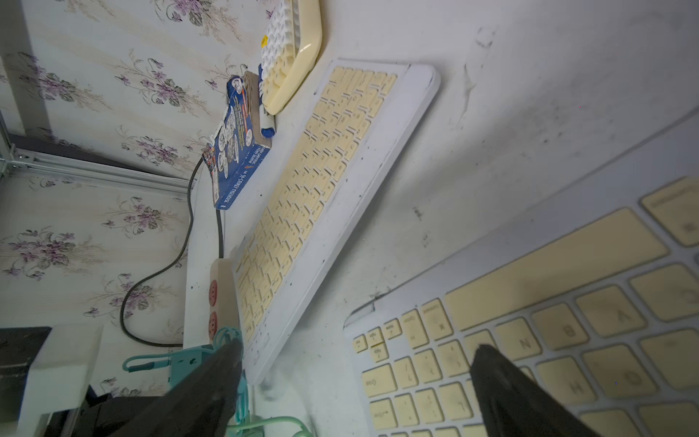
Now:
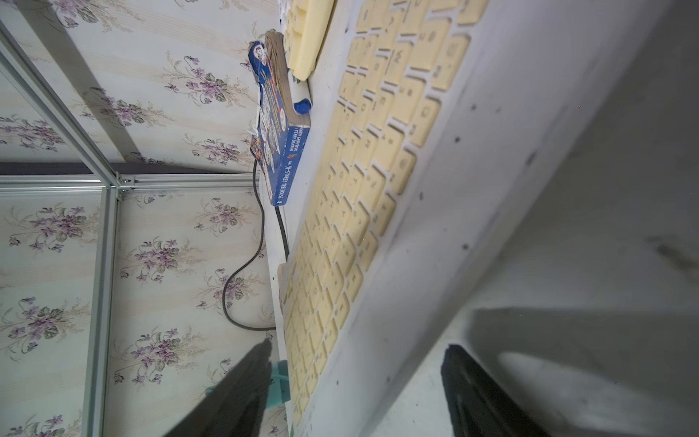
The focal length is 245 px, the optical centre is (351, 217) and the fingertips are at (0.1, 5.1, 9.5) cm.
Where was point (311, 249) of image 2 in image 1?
[268, 240]
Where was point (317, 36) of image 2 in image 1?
[290, 91]
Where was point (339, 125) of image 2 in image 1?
[304, 146]
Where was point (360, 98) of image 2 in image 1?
[320, 134]
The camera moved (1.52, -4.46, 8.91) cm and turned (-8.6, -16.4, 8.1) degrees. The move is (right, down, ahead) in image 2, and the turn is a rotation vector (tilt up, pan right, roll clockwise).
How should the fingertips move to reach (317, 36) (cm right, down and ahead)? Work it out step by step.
Match in image 1: (290, 91)
Lens distortion: small
Without the rotation = (290, 91) rotated by (8.6, 16.4, -8.1) degrees = (339, 53)
Shift in x = 339 - 317 = 22 px
Pixels from centre = 339 - 351 = -12 px
Depth = (focal length * move right - pixels from centre * move ahead) / shift = (245 * 1.52 - (-12) * 8.91) / 22 = (372.4 - (-106.92)) / 22 = 479.32 / 22 = 21.8 cm
Right of the camera ~ -3.1 cm
Down from the camera ~ -15.0 cm
From the fingertips = (right, down, depth) - fingertips = (-3.1, -15.0, 21.8) - (0.1, 5.1, 9.5) = (-3.2, -20.1, 12.3) cm
Would the fingertips close on that exact spot? no
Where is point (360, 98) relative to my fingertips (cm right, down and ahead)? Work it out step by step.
Match in image 1: (320, 134)
Lens distortion: small, but non-square pixels can throw off triangulation
Depth ~ 12.3 cm
Right of the camera ~ 0.4 cm
Down from the camera ~ -5.6 cm
From the fingertips = (right, down, depth) - fingertips = (0.4, -5.6, 12.3) - (0.1, 5.1, 9.5) = (0.3, -10.7, 2.8) cm
Would the fingertips close on that exact spot? no
